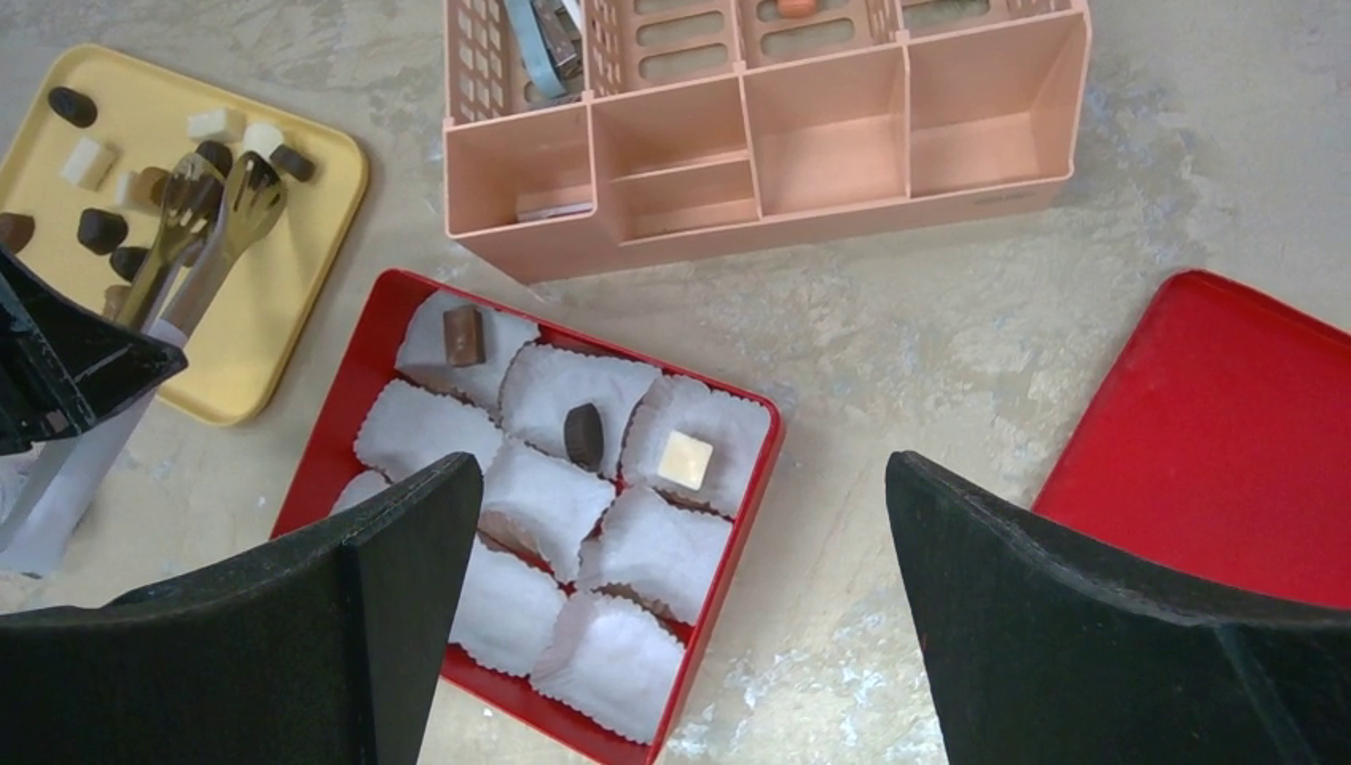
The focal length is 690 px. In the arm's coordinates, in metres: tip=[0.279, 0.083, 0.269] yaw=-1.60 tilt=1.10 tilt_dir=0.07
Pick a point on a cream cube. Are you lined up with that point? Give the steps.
Cream cube: pixel (687, 455)
Going straight down, the gripper lands at: (776, 503)
Gap right in the picture ≈ -0.048 m
Gap up in the picture ≈ 0.027 m
Picture right, in the arm's axes = (cos(yaw), sin(yaw)) = (cos(-1.60), sin(-1.60)) = (-0.029, -1.000)
Picture up, in the arm's axes = (-sin(yaw), cos(yaw)) = (1.000, -0.029)
Move = gap right × picture right + gap up × picture up = -0.048 × (-0.029, -1.000) + 0.027 × (1.000, -0.029) = (0.028, 0.047) m
New position = tip + move = (0.279, 0.083) + (0.028, 0.047) = (0.307, 0.130) m
Length of the move = √(0.028² + 0.047²) = 0.055 m
Lined up (within 0.02 m)? 0.055 ≥ 0.02, so no
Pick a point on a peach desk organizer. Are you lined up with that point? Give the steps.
Peach desk organizer: pixel (728, 110)
Going straight down, the gripper lands at: (776, 503)
Gap right in the picture ≈ -0.015 m
Gap up in the picture ≈ 0.208 m
Picture right, in the arm's axes = (cos(yaw), sin(yaw)) = (cos(-1.60), sin(-1.60)) = (-0.029, -1.000)
Picture up, in the arm's axes = (-sin(yaw), cos(yaw)) = (1.000, -0.029)
Move = gap right × picture right + gap up × picture up = -0.015 × (-0.029, -1.000) + 0.208 × (1.000, -0.029) = (0.208, 0.009) m
New position = tip + move = (0.279, 0.083) + (0.208, 0.009) = (0.487, 0.092) m
Length of the move = √(0.208² + 0.009²) = 0.208 m
Lined up (within 0.02 m)? 0.208 ≥ 0.02, so no
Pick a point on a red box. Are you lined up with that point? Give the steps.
Red box: pixel (330, 466)
Going straight down, the gripper lands at: (776, 503)
Gap right in the picture ≈ -0.266 m
Gap up in the picture ≈ 0.023 m
Picture right, in the arm's axes = (cos(yaw), sin(yaw)) = (cos(-1.60), sin(-1.60)) = (-0.029, -1.000)
Picture up, in the arm's axes = (-sin(yaw), cos(yaw)) = (1.000, -0.029)
Move = gap right × picture right + gap up × picture up = -0.266 × (-0.029, -1.000) + 0.023 × (1.000, -0.029) = (0.031, 0.265) m
New position = tip + move = (0.279, 0.083) + (0.031, 0.265) = (0.310, 0.348) m
Length of the move = √(0.031² + 0.265²) = 0.267 m
Lined up (within 0.02 m)? 0.267 ≥ 0.02, so no
